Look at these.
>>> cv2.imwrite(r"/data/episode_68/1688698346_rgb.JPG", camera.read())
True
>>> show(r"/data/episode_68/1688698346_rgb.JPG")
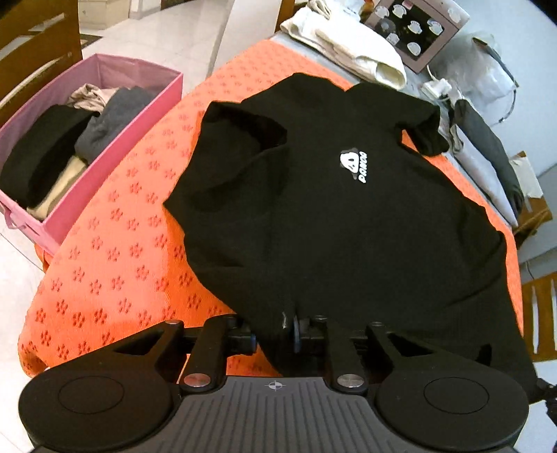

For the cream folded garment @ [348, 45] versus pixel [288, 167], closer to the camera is pixel [288, 167].
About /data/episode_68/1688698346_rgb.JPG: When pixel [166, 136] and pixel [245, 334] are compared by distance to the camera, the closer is pixel [245, 334].
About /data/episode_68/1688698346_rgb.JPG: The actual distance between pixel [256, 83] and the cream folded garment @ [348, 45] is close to 25.3 cm.
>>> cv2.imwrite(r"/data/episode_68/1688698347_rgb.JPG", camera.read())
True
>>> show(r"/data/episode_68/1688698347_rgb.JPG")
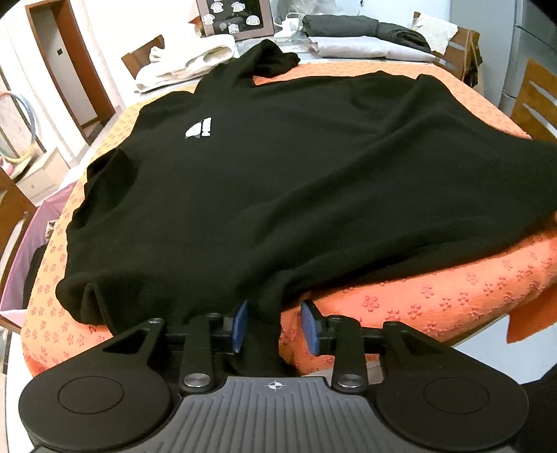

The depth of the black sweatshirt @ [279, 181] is 23.9 cm.
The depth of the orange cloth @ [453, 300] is 15.5 cm.
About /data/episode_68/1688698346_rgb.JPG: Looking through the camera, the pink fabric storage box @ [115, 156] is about 33.5 cm away.
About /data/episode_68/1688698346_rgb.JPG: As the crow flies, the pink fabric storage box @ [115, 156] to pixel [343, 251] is 35.6 cm.
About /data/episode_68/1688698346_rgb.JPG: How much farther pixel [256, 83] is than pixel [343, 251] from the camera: 7.1 cm.
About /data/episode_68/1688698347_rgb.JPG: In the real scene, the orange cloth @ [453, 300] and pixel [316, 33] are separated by 71.5 cm, point to point.
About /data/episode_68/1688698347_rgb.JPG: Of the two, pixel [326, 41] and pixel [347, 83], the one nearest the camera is pixel [347, 83].
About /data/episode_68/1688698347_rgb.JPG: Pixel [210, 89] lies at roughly 41.1 cm from the camera.
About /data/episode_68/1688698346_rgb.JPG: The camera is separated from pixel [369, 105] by 36.5 cm.
